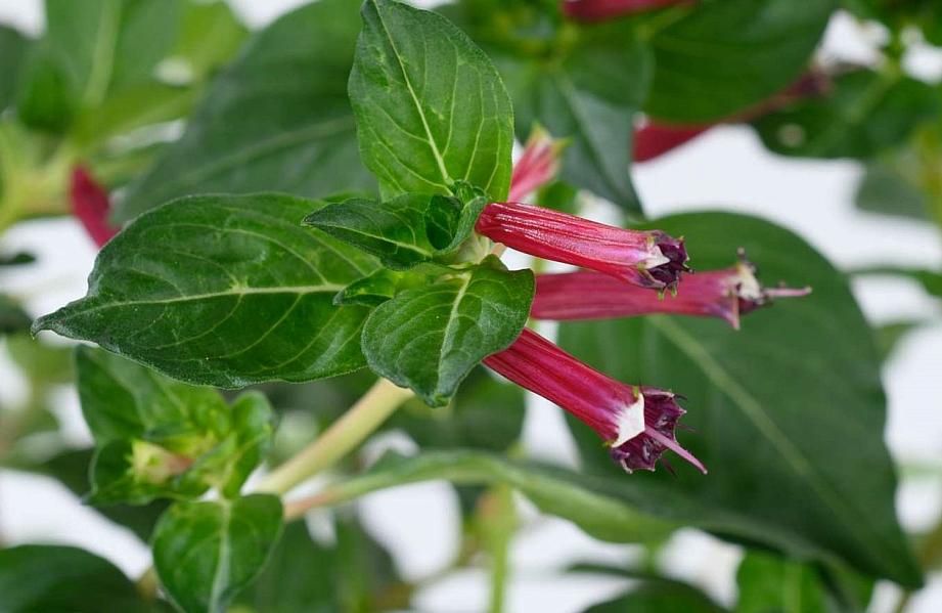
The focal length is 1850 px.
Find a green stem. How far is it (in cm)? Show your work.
Pixel: (339, 436)
Opposite edges: (267, 491), (404, 389)
Span in pixels = √((404 - 267)² + (491 - 389)²) = 171 px
Actual span ≈ 1.9 cm
Depth = focal length · actual span / span in pixels = 1850 · 1.9 / 171 = 20.6 cm
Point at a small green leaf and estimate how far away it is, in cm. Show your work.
Pixel: (225, 293)
Opposite edges: (38, 320), (366, 311)
Span in pixels = √((366 - 38)² + (320 - 311)²) = 328 px
Actual span ≈ 3.2 cm
Depth = focal length · actual span / span in pixels = 1850 · 3.2 / 328 = 18.0 cm
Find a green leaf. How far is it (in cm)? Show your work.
Pixel: (769, 400)
Opposite edges: (653, 225), (907, 584)
Span in pixels = √((907 - 653)² + (584 - 225)²) = 440 px
Actual span ≈ 5.8 cm
Depth = focal length · actual span / span in pixels = 1850 · 5.8 / 440 = 24.4 cm
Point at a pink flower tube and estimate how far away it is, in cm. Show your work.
Pixel: (642, 302)
Opposite edges: (534, 300), (810, 290)
Span in pixels = √((810 - 534)² + (300 - 290)²) = 276 px
Actual span ≈ 2.9 cm
Depth = focal length · actual span / span in pixels = 1850 · 2.9 / 276 = 19.4 cm
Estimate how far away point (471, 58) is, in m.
0.178
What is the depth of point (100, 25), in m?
0.276
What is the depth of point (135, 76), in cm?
27.8
